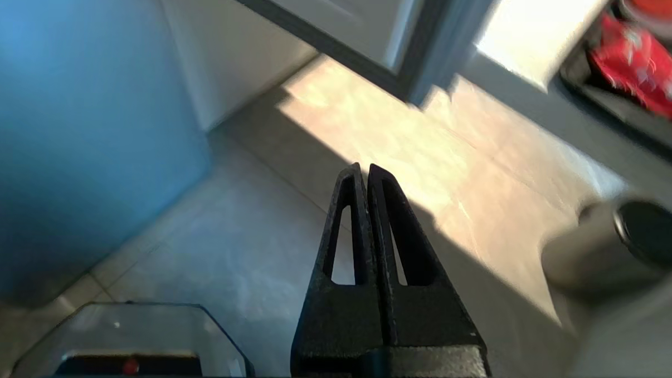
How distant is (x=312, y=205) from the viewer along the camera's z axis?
1248 millimetres

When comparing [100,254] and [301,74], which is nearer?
[100,254]

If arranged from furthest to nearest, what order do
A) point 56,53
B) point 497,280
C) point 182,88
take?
1. point 497,280
2. point 182,88
3. point 56,53

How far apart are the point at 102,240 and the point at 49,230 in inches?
6.96

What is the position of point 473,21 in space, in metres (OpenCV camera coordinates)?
(0.126, -0.154, 0.334)

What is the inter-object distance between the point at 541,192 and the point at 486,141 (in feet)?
0.960

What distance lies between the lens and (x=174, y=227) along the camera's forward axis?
44.93 inches

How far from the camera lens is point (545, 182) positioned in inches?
57.69

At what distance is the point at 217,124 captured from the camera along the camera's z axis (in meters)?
1.334

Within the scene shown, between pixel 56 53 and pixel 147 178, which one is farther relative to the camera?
pixel 147 178

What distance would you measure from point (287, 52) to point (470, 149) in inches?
31.95

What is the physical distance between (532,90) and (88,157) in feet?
2.804

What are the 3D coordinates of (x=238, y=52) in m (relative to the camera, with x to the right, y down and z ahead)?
(-0.298, -0.414, 1.106)

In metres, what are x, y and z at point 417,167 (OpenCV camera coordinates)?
(0.310, -0.080, 1.397)

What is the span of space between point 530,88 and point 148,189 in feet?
3.191

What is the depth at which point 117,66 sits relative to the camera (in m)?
0.716

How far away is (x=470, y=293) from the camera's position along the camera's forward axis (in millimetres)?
1208

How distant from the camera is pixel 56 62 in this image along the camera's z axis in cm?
61.7

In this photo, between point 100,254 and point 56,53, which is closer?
point 56,53

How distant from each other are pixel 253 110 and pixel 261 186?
1.055 ft

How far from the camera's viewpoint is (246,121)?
4.472ft

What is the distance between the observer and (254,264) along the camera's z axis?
1.123 meters

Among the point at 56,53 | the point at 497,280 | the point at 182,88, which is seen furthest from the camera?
the point at 497,280
